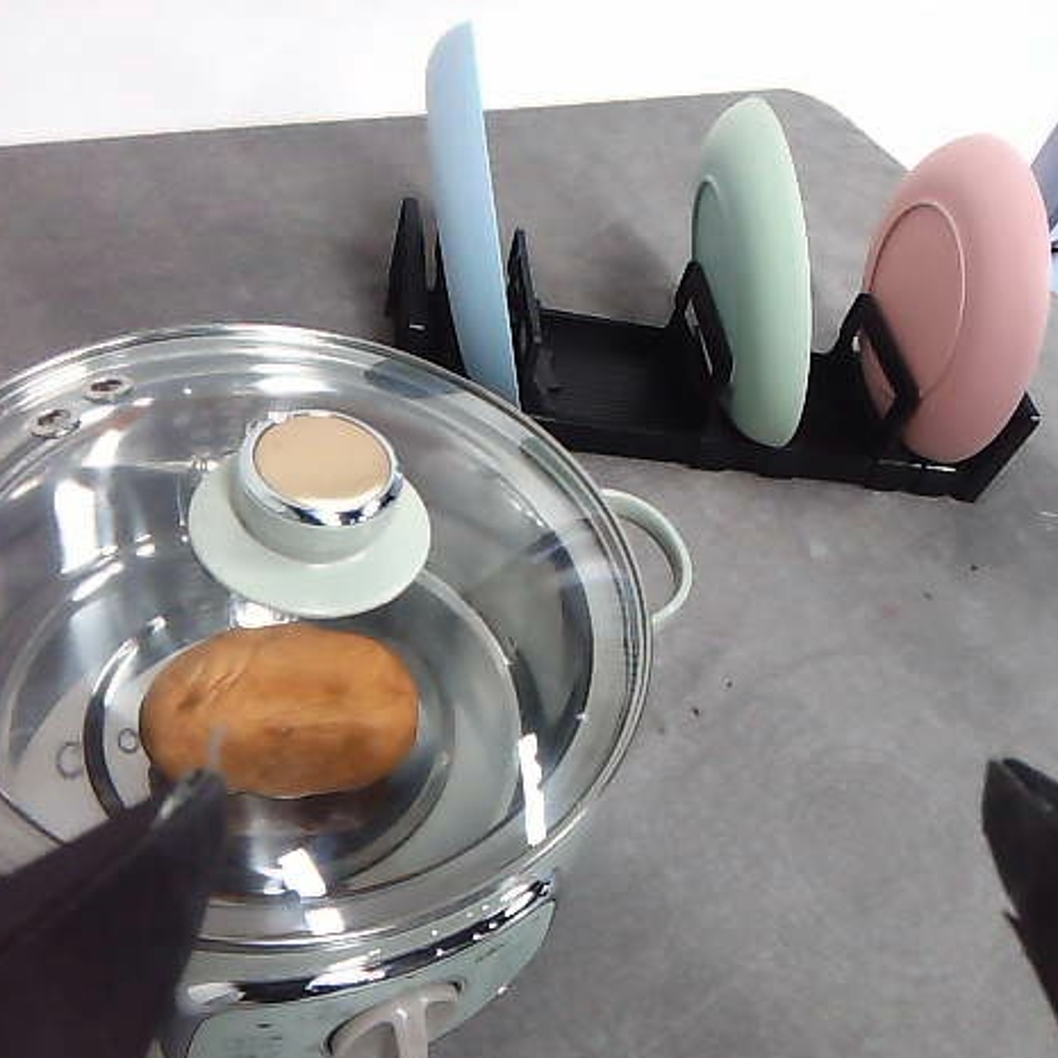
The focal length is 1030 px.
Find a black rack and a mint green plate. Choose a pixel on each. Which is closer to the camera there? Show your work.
Black rack: at (615, 387), depth: about 67.6 cm
Mint green plate: at (751, 240), depth: about 52.4 cm
Depths: 52.4 < 67.6
Closer to the camera: mint green plate
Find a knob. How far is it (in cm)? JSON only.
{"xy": [392, 1034], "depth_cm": 30.1}
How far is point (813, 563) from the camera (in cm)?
63.0
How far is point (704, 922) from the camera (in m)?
0.453
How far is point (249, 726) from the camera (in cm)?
35.3
